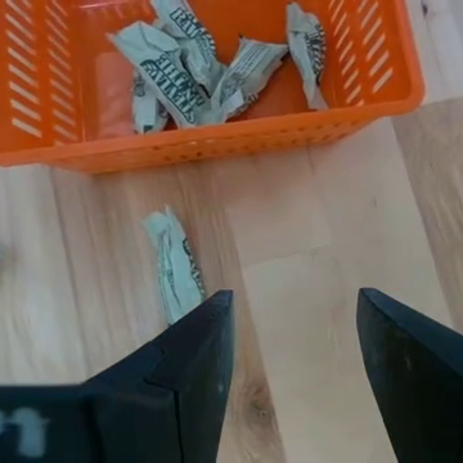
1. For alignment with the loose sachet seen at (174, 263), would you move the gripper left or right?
Confirmed: left.
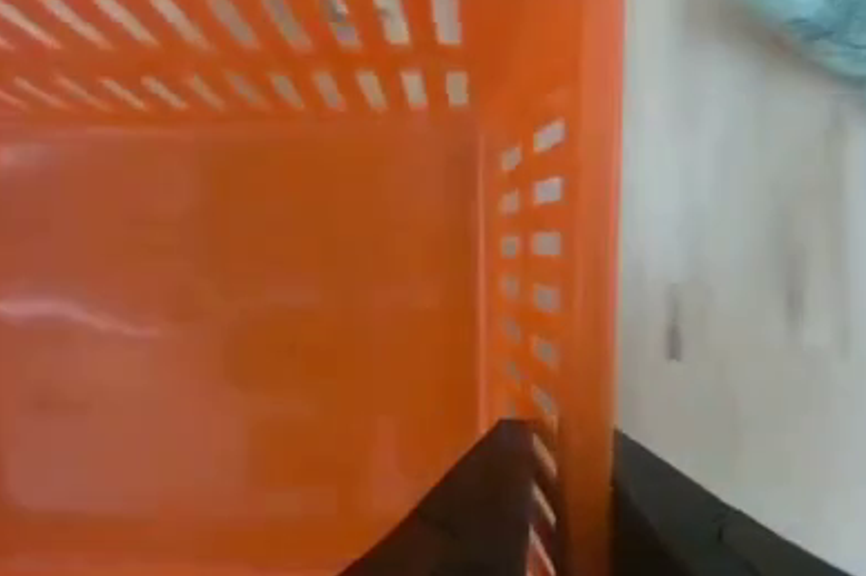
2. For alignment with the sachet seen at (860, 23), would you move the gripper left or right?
Confirmed: right.
